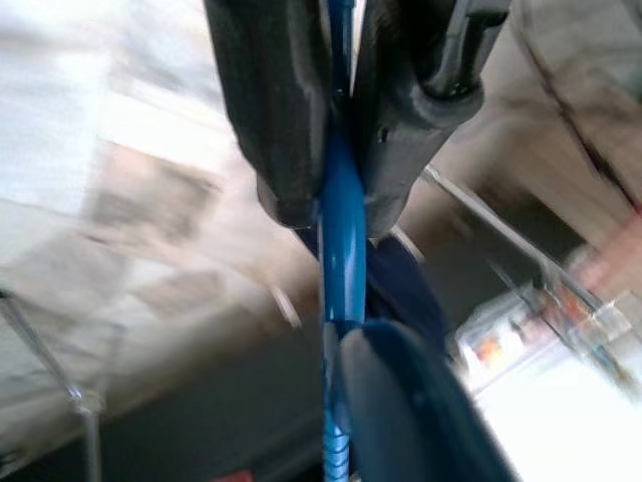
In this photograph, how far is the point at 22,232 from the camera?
927 mm

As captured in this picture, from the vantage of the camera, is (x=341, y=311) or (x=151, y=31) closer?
(x=341, y=311)

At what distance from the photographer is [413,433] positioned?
44 millimetres

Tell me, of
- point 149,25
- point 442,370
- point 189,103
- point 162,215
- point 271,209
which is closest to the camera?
point 442,370

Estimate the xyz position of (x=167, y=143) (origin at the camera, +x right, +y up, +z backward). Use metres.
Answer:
(-0.372, 0.244, -0.946)

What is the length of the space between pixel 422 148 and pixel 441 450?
45 millimetres

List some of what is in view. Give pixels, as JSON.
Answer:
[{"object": "blue hanger", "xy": [341, 221]}]

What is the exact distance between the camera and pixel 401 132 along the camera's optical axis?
0.066 metres

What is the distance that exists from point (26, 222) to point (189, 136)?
0.421 metres

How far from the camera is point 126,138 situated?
88.9 centimetres

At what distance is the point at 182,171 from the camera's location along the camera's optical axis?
1027 mm

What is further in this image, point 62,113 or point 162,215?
point 162,215

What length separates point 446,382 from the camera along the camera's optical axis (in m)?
0.061

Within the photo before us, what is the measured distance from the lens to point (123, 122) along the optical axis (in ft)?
2.824

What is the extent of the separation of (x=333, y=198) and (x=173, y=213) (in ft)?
3.703

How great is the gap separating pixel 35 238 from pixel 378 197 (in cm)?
112.2

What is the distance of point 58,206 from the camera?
0.924 metres

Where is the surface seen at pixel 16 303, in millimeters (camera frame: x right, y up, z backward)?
(-830, -156, -1070)
